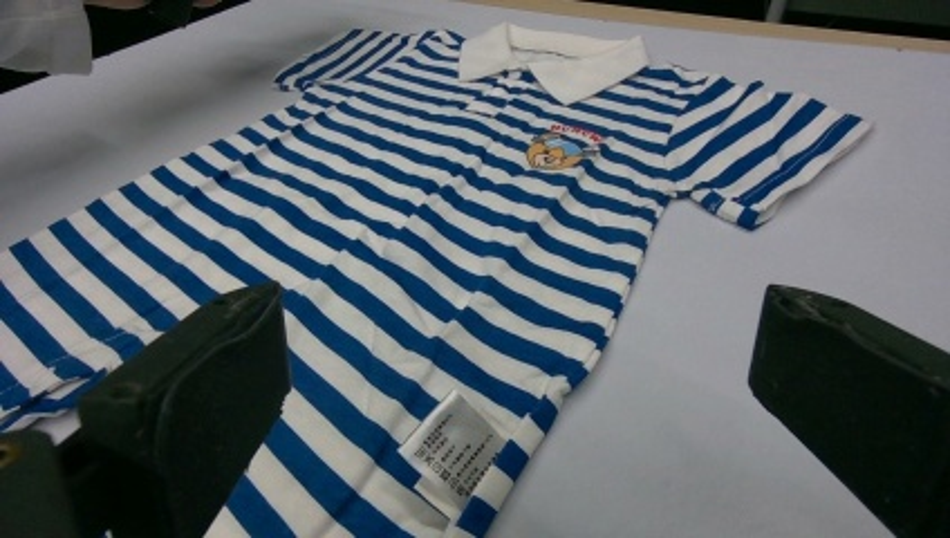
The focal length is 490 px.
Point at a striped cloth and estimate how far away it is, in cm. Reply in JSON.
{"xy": [444, 202], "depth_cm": 24.5}
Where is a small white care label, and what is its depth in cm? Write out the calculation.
Position in the image: (449, 449)
Edge pixels: (420, 490), (483, 420)
Span in pixels = √((483 − 420)² + (490 − 420)²) = 94 px
Actual span ≈ 2.7 cm
Distance from the camera = focal length × actual span / span in pixels = 490 × 2.7 / 94 = 14.1 cm
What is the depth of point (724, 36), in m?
0.355
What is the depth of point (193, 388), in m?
0.061
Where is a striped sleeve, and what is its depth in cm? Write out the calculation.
Position in the image: (756, 140)
Edge pixels: (677, 119), (813, 177)
Span in pixels = √((813 − 677)² + (177 − 119)²) = 148 px
Actual span ≈ 7.8 cm
Distance from the camera = focal length × actual span / span in pixels = 490 × 7.8 / 148 = 25.8 cm
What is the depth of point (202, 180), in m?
0.284
